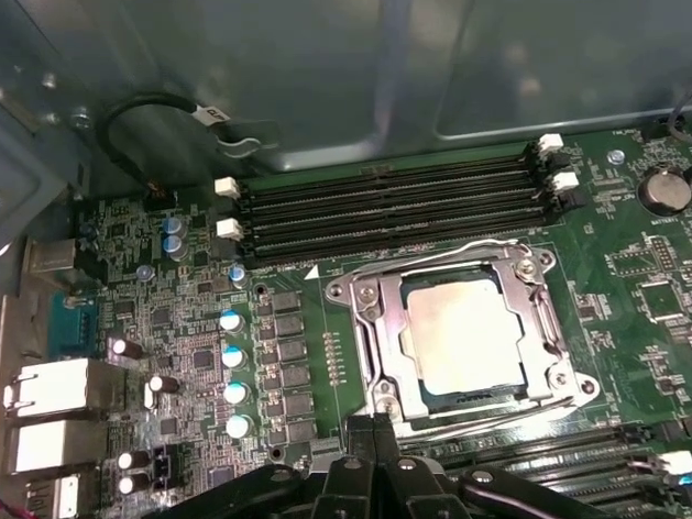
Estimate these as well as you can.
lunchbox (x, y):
not visible
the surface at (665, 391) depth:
17.4 cm
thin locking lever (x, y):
(434, 255)
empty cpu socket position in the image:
not visible
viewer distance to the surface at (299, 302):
18.6 cm
